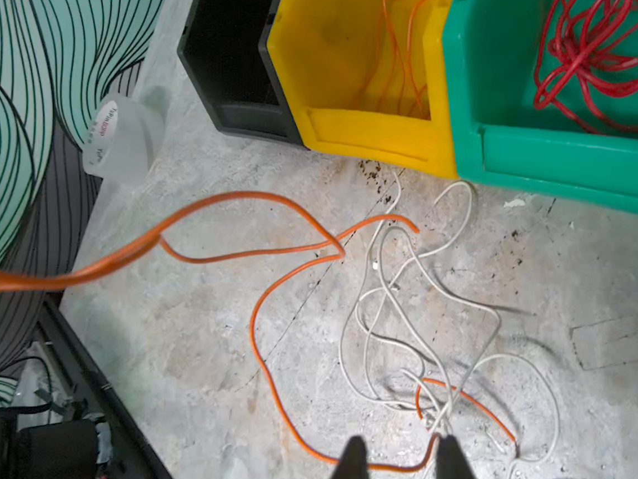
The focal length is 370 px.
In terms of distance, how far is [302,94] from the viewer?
0.24 meters

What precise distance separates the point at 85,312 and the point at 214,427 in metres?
0.31

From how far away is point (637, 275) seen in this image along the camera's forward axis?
0.14 m

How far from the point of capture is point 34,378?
60.7 cm

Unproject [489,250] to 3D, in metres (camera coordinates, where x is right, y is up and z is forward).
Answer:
(0.095, -0.005, 0.192)

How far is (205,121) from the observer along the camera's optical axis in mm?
442

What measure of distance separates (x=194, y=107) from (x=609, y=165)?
0.44 m

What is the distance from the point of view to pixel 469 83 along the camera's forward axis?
149 millimetres

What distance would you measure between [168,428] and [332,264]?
0.23m

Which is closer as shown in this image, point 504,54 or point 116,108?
point 504,54

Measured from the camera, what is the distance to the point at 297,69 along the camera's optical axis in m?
0.24

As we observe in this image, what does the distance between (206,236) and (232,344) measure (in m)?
0.11

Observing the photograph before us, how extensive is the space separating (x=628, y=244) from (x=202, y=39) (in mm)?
326

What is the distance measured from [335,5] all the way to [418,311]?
0.19 meters

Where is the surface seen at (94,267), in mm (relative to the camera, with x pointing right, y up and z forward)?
(-266, -33, 533)

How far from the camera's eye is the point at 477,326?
19.0 centimetres

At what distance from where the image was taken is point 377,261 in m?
0.24

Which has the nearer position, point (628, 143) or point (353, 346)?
point (628, 143)

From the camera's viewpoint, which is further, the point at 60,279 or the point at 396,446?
the point at 60,279

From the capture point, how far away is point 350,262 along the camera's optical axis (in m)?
0.26

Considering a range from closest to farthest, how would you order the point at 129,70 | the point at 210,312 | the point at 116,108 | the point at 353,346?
1. the point at 353,346
2. the point at 210,312
3. the point at 116,108
4. the point at 129,70

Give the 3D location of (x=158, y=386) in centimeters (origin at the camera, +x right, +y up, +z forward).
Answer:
(-14.7, -13.2, 40.1)

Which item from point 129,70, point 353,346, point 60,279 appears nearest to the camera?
point 353,346
